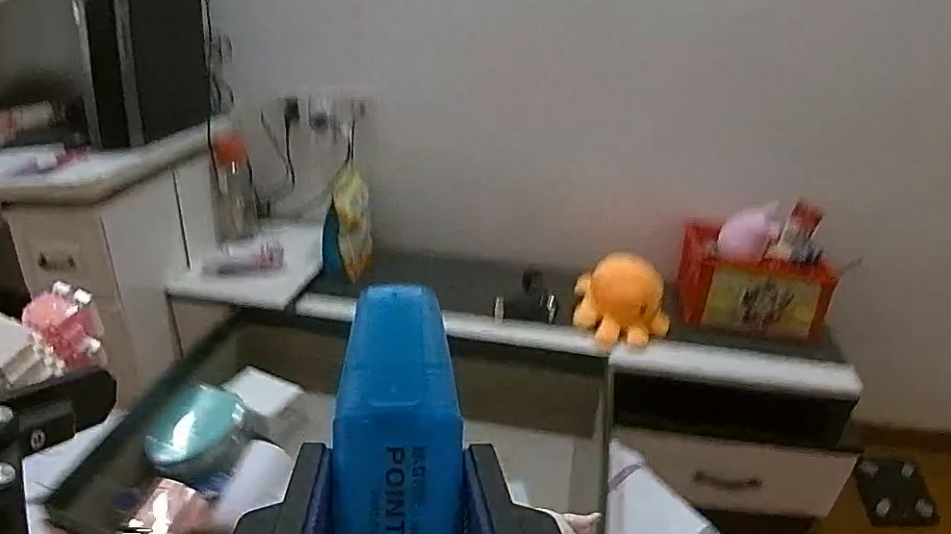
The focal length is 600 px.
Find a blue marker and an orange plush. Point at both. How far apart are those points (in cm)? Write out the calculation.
Blue marker: pixel (396, 507), depth ≈ 9.8 cm
Orange plush: pixel (621, 294), depth ≈ 103.6 cm
Gap in the image plane ≈ 42.7 cm
Depth gap = 103.6 - 9.8 = 93.8 cm
Total distance = √(gap in the image plane² + depth gap²) = √(42.7² + 93.8²) = 103.1 cm
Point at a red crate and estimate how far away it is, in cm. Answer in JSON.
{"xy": [765, 299], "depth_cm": 101.9}
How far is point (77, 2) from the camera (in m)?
1.016
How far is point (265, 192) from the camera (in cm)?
146.4
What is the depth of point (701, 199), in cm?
117.4
